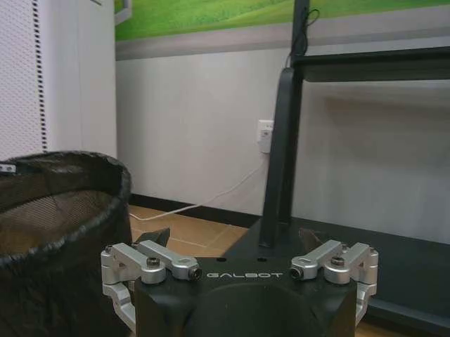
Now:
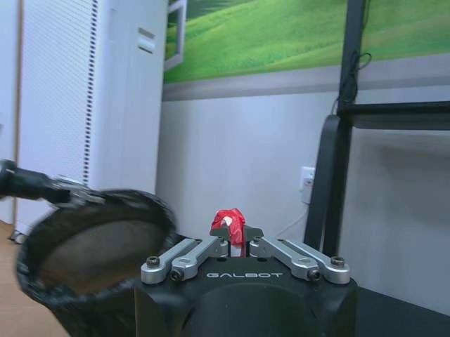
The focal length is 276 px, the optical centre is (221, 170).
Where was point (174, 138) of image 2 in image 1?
[129, 99]
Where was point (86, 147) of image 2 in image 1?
[41, 108]
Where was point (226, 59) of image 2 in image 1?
[180, 14]
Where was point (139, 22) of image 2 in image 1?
out of view
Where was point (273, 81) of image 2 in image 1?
[229, 37]
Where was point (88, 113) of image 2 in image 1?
[39, 71]
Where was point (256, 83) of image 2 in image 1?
[211, 40]
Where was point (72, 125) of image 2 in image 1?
[20, 85]
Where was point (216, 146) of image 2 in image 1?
[175, 105]
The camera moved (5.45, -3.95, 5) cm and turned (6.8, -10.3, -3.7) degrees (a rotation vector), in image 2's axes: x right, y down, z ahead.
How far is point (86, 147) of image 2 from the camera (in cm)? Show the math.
Same point in image 1: (41, 108)
Lens distortion: small
With the camera's turn undone = (41, 108) rotated by (-6.8, 10.3, 3.7) degrees = (110, 137)
Shift in x = 110 − 86 = 24 px
Pixels from centre = 110 − 221 = -111 px
Depth = (focal length × move right − pixels from centre × move ahead) / shift = (276 × 5.45 − (-111) × 5) / 24 = (1504.2 − (-555)) / 24 = 2059.2 / 24 = 85.8 cm
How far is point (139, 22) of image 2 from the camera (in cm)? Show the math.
Same point in image 1: out of view, so can't triangulate
Estimated depth ≈ 94.4 cm
